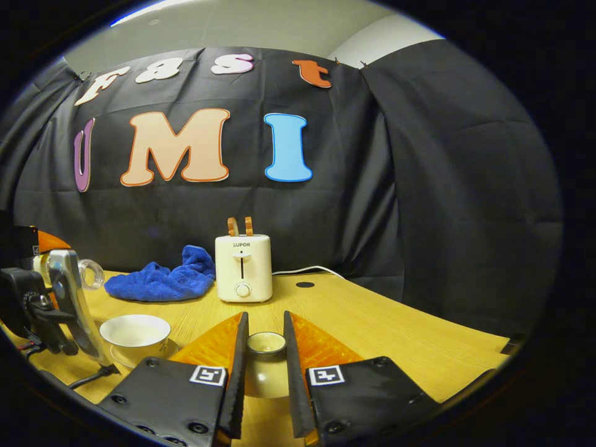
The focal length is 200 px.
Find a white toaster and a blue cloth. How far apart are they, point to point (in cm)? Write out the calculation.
White toaster: at (244, 269), depth: about 43.0 cm
Blue cloth: at (161, 284), depth: about 42.6 cm
Gap across the image: about 22.1 cm
Depth gap = 43.0 - 42.6 = 0.4 cm
Straight-line distance = sqrt(gap across the image^2 + depth gap^2) = sqrt(22.1^2 + 0.4^2) = 22.1 cm
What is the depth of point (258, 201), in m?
0.66
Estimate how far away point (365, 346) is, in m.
0.22
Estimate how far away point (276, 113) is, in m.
0.65
